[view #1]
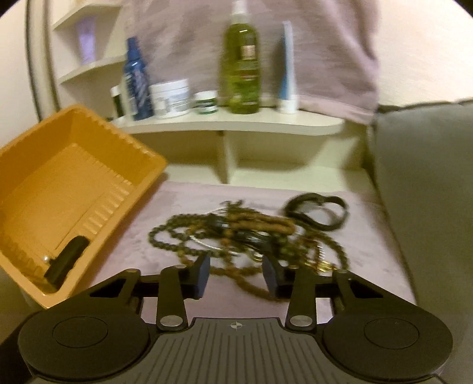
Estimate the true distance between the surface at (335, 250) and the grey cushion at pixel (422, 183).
Roughly 12.1 cm.
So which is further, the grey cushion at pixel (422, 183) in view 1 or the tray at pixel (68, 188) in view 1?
The tray.
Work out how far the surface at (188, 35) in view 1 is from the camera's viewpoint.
Roughly 27.7 cm.
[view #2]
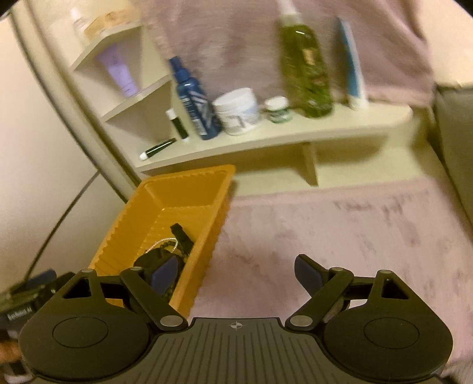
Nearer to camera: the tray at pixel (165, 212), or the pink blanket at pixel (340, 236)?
The pink blanket.
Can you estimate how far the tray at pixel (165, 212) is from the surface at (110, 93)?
Roughly 28.2 cm.
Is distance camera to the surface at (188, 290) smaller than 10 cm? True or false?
False.
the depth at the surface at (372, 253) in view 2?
Roughly 22.4 cm.
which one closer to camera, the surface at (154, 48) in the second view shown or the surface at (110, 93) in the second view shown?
The surface at (154, 48) in the second view shown.
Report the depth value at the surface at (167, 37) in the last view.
Roughly 27.8 cm.
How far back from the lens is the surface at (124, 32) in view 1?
Roughly 28.3 cm.
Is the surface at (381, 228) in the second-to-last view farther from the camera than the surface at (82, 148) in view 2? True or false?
False.
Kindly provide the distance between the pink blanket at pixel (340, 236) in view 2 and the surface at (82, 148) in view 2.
Roughly 64.9 cm.
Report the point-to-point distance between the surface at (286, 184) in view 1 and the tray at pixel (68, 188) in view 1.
Roughly 33.9 cm.
